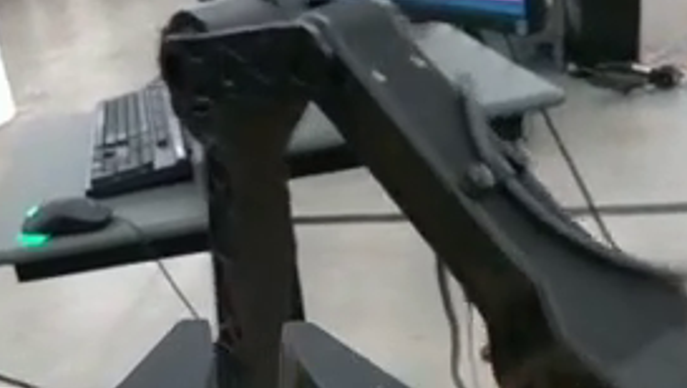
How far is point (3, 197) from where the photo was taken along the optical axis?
3.739ft

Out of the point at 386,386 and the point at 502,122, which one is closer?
the point at 386,386

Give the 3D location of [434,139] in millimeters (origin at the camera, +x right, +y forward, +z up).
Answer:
(35, 354, 22)

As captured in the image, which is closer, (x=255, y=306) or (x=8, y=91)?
(x=255, y=306)

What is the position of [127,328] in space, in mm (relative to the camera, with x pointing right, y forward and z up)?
(-672, 2464, -420)

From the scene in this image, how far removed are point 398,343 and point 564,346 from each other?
6.450ft

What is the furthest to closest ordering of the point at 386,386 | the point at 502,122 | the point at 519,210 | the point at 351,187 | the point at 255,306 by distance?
the point at 351,187 → the point at 502,122 → the point at 255,306 → the point at 519,210 → the point at 386,386

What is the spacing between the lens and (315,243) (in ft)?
9.154

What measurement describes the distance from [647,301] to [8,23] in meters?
5.875

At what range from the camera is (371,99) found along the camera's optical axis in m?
0.360

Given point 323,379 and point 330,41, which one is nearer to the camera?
point 323,379

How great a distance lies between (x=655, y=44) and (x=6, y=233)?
395.6 centimetres

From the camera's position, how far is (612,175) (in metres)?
3.189

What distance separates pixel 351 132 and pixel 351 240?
2.419m

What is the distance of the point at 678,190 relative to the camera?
3036 millimetres

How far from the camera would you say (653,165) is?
321.9cm

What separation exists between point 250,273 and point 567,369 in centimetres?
23.7

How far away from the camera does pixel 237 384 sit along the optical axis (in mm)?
553

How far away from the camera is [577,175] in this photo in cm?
320.6

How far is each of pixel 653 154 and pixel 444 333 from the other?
1.432 meters

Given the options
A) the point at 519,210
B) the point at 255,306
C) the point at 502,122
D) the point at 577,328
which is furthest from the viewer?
the point at 502,122

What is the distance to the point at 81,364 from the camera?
230.4cm

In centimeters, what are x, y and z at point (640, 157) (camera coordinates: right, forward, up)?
(105.8, 329.4, 13.1)
